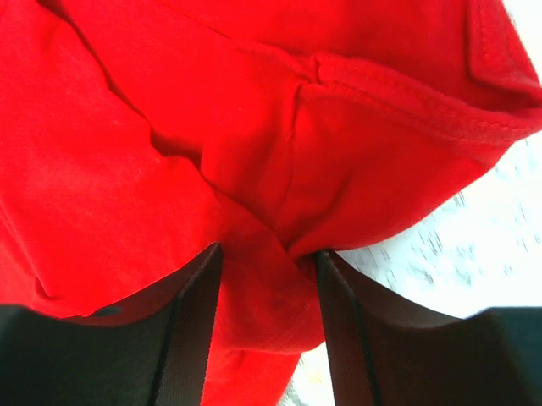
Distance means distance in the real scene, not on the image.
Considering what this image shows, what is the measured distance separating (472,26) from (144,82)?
12.4cm

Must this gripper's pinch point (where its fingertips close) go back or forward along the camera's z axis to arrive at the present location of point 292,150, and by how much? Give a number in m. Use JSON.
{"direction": "back", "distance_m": 0.019}

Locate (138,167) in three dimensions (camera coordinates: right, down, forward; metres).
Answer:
(-0.061, -0.018, 0.152)

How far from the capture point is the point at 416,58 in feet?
0.359

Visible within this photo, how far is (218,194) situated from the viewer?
144 millimetres

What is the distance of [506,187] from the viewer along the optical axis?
0.119 metres

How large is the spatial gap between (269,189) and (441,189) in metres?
0.065

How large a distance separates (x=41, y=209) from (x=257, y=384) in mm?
152

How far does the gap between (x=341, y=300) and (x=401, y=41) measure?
86mm

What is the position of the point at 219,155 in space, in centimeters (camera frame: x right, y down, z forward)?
(-2.1, -2.1, 13.7)

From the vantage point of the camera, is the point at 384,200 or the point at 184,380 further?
the point at 384,200

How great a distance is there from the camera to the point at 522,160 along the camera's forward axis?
0.114 metres

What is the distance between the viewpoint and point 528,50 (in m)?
0.102

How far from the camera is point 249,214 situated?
14.4 centimetres

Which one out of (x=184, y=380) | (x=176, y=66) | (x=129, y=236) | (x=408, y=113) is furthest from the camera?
(x=129, y=236)

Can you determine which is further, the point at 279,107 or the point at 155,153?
the point at 155,153

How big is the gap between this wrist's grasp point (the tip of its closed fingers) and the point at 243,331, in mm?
39

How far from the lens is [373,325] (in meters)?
0.064

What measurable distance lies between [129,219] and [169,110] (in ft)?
0.193

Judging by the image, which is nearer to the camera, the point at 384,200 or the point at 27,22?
the point at 384,200

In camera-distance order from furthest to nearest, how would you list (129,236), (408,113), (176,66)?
(129,236) > (176,66) > (408,113)

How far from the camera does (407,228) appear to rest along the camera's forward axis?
0.130m

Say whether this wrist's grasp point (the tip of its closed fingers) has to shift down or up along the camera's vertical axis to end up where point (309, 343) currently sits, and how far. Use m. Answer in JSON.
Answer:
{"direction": "down", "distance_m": 0.045}

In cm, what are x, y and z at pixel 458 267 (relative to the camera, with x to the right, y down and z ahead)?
(7.7, 2.5, 13.5)

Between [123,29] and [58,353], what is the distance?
0.452 feet

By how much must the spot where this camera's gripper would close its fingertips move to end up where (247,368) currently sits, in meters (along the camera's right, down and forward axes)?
(-0.011, 0.068, 0.029)

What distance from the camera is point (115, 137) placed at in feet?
0.504
